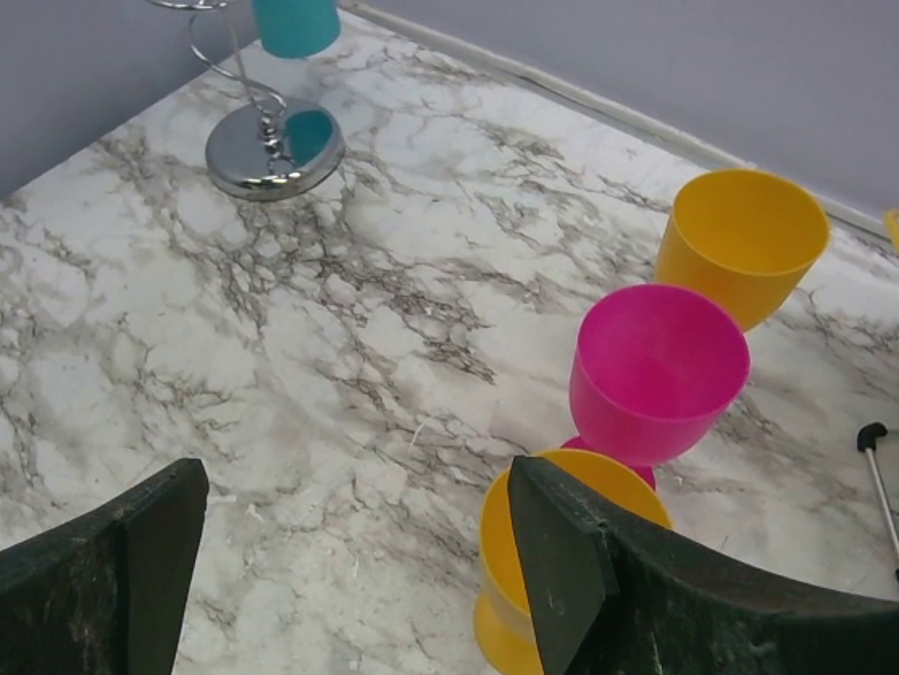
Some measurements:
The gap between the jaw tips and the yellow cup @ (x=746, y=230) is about 34.8 cm.
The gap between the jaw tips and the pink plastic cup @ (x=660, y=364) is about 27.5 cm.
